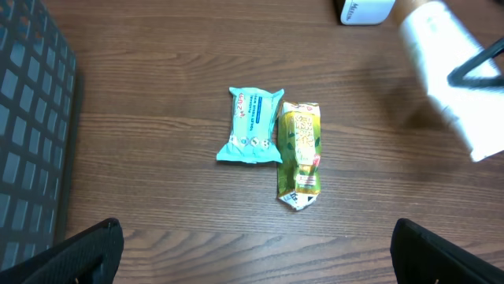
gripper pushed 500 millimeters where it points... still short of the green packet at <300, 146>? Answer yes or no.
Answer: No
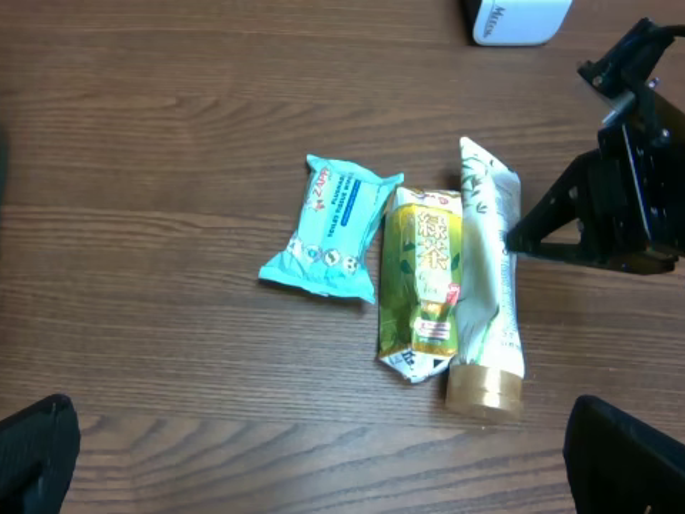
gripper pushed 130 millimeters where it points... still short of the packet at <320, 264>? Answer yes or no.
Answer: Yes
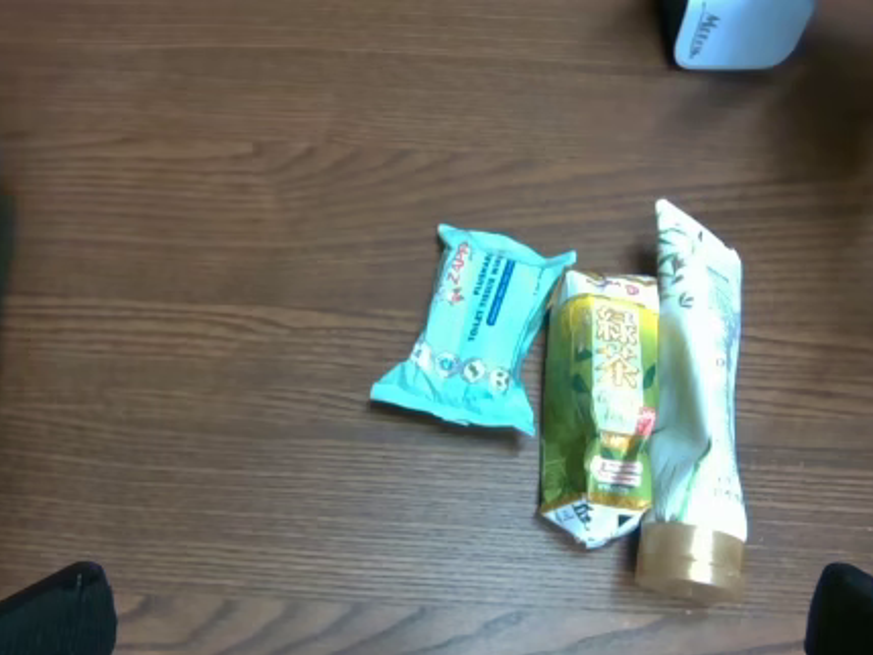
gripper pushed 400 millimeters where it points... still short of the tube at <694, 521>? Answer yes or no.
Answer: No
